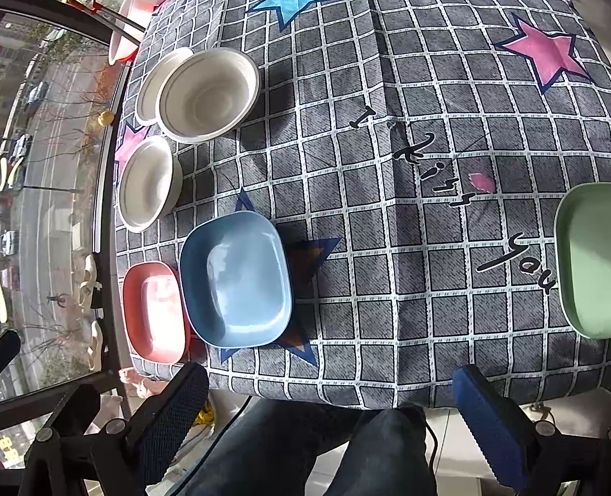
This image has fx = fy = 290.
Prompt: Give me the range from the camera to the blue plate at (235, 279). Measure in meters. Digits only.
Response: 0.334

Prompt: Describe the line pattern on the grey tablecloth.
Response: It has a grid of white lines forming squares.

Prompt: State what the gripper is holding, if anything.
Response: The gripper is not holding anything.

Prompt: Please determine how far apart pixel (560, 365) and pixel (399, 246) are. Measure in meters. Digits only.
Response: 0.212

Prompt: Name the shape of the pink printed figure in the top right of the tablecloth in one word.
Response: Star

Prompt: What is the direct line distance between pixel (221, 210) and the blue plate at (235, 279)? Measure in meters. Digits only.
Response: 0.086

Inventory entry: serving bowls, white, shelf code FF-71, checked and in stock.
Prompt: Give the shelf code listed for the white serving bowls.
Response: FF-71

